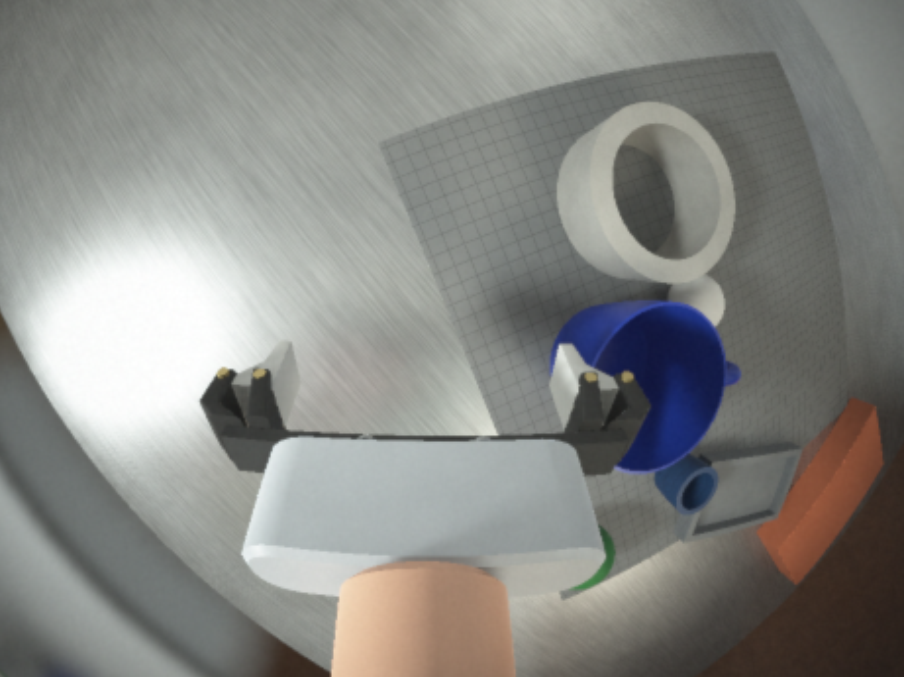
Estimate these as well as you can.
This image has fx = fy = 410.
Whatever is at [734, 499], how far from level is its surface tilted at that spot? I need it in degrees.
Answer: 0 deg
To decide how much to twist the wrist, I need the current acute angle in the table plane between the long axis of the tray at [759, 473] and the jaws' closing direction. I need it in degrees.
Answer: 4 deg
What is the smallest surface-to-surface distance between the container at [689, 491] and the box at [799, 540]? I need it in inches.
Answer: 6 inches
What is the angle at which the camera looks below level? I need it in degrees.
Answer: 78 deg
